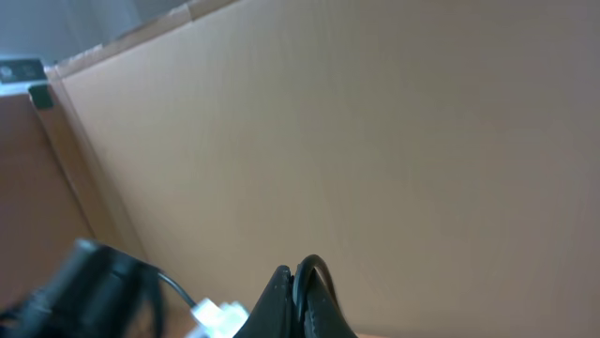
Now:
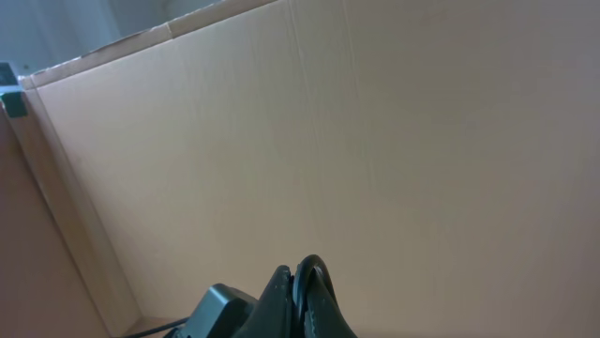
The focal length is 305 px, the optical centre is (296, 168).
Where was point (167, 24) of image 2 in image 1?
[186, 7]
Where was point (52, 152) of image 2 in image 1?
[78, 143]
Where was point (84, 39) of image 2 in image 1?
[109, 32]
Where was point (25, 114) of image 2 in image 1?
[52, 105]
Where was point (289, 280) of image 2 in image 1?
on the gripper
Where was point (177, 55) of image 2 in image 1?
[197, 39]
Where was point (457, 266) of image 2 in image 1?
[501, 263]
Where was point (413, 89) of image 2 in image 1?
[456, 67]
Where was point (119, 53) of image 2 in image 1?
[139, 40]
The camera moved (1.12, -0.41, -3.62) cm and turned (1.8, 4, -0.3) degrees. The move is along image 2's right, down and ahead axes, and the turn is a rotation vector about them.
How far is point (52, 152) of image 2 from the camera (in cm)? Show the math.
Match in image 1: (78, 143)
Lens distortion: small
With the camera's turn undone = (78, 143) rotated by (-1.8, -4, 0.3) degrees = (45, 150)
Shift in x = 45 - 52 = -7 px, too small to triangulate
Depth by eye ≈ 83.5 cm
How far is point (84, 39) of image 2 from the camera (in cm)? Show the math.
Match in image 1: (109, 32)
Lens distortion: small
With the camera's turn undone = (109, 32) rotated by (-1.8, -4, 0.3) degrees = (82, 36)
Shift in y = 36 - 39 = -3 px, too small to triangulate
Depth by eye ≈ 168.5 cm
